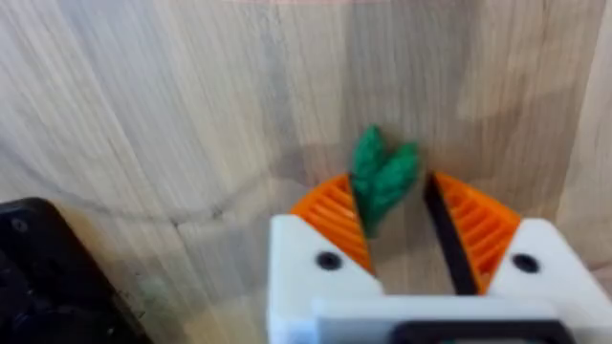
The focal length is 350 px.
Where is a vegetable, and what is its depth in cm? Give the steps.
Location: (382, 177)
Endpoints: (351, 172), (405, 196)
Size in the image = sqrt((405 - 351)^2 + (196 - 172)^2) = 59 px
Real size: about 3.1 cm
Depth = focal length * real size / size in the image = 350 * 3.1 / 59 = 18.4 cm
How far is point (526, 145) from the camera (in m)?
0.186
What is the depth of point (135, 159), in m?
0.185
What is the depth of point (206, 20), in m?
0.151
